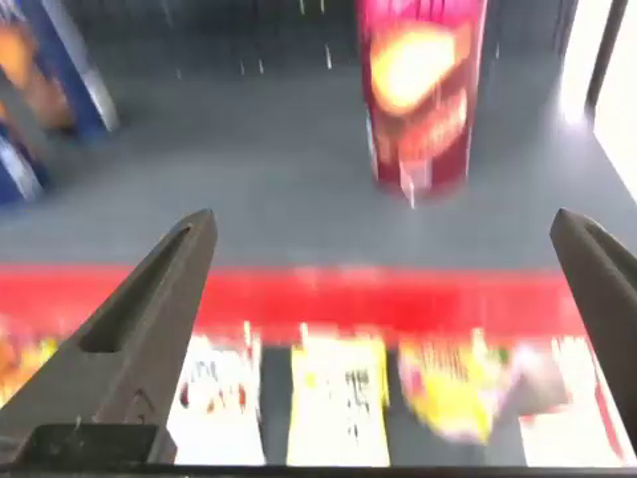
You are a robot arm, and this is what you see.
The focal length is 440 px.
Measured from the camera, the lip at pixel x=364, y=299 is 282 mm away.
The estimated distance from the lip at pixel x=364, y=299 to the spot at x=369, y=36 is 159 mm.
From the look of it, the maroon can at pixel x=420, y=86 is 254 mm from the camera.
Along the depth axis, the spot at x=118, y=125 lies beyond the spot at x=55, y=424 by 384 mm.
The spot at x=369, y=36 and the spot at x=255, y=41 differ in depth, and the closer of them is the spot at x=369, y=36.
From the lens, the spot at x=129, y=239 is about 314 mm away.
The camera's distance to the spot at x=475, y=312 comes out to 282 mm.
